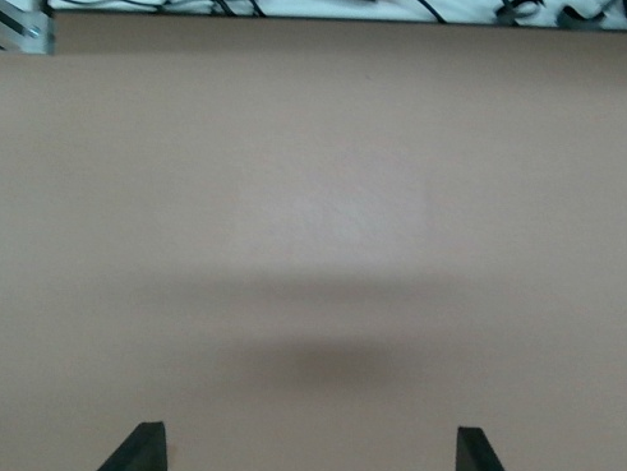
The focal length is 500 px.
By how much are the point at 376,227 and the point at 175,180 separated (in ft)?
0.71

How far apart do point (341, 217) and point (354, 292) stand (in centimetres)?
8.0

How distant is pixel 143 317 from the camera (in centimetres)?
52.8

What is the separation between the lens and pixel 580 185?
1.669ft

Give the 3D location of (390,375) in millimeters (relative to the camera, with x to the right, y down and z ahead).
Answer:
(81, 149, 514)

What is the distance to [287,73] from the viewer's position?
526mm

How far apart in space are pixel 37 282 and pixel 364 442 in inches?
15.07

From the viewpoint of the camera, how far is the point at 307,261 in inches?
20.51

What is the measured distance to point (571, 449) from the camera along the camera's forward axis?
502mm

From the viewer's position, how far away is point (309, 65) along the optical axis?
1.723 ft

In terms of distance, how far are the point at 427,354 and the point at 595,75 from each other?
0.35 metres

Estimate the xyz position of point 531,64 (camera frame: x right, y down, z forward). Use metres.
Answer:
(0.232, -0.182, 0.514)

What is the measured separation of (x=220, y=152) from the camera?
528 mm

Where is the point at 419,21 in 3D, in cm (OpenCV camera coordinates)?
(11.2, -22.5, 52.0)

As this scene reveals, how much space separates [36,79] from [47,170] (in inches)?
3.73

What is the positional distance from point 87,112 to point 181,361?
0.913ft

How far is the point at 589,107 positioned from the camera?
1.673ft

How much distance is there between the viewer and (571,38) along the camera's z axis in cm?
51.3
